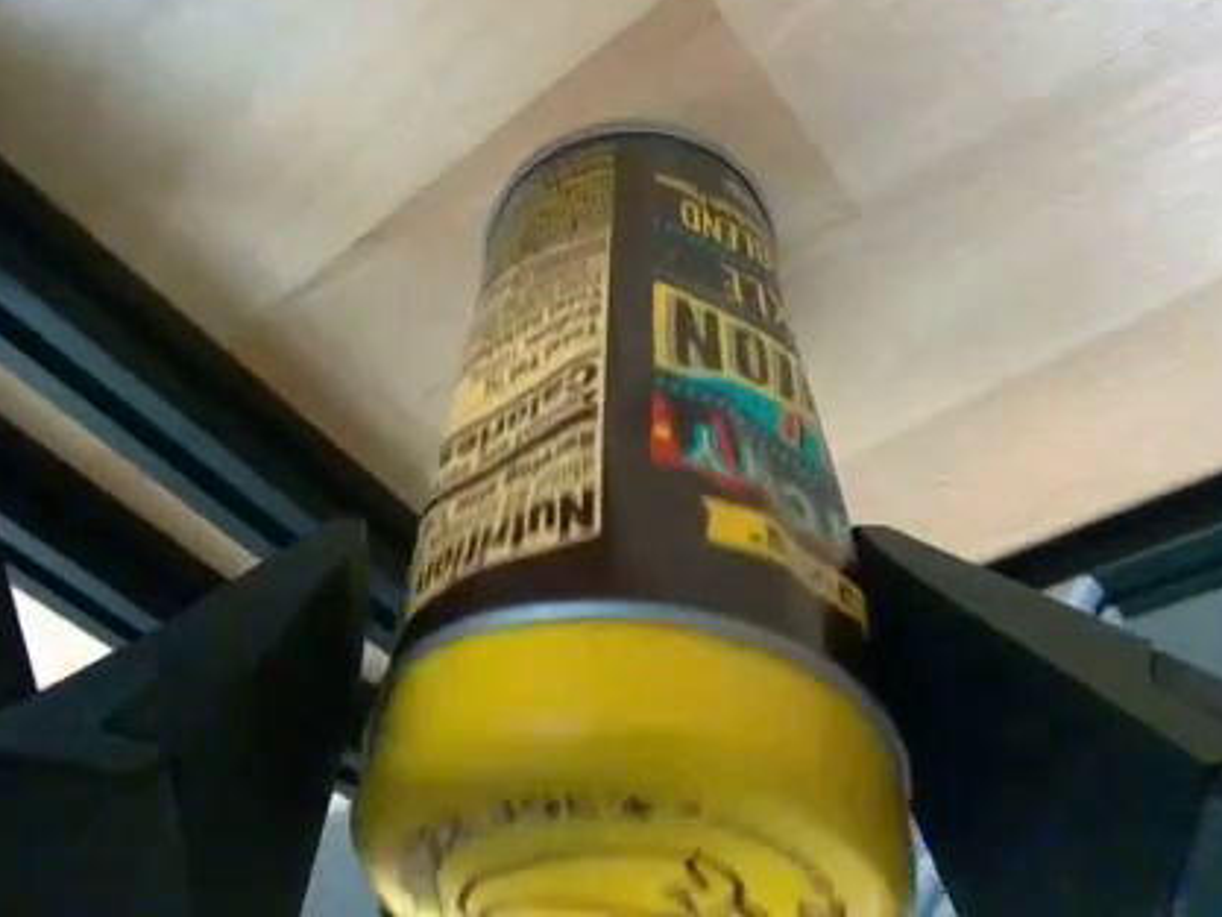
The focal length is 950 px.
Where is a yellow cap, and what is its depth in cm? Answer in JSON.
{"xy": [625, 769], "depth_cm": 7.1}
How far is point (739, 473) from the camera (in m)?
0.092
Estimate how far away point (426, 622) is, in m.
0.088
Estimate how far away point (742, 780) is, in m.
0.071
